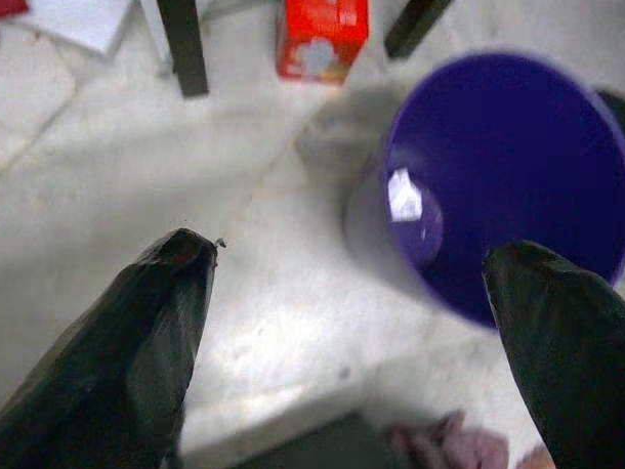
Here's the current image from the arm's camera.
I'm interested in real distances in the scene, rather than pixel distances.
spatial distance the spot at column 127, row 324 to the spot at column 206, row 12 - 659 millimeters.
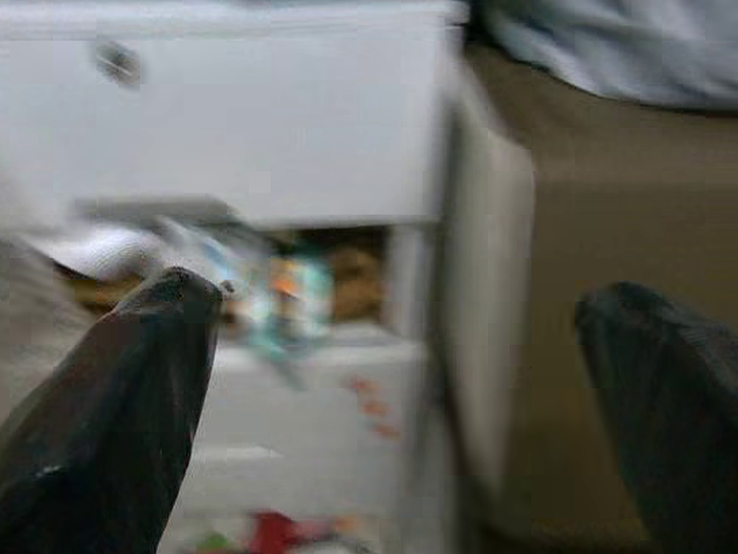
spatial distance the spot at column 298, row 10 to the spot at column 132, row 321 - 294 millimeters.
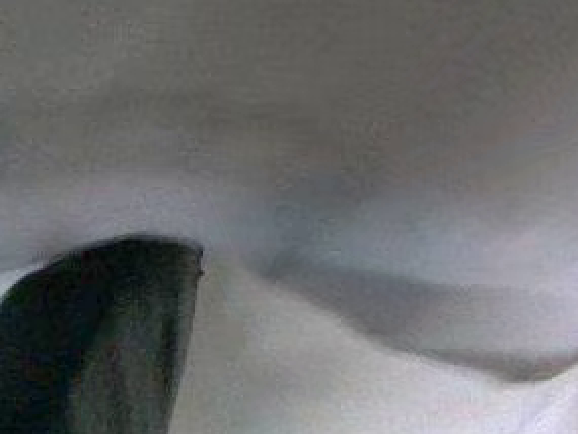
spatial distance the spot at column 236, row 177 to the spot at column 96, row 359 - 21 millimeters.
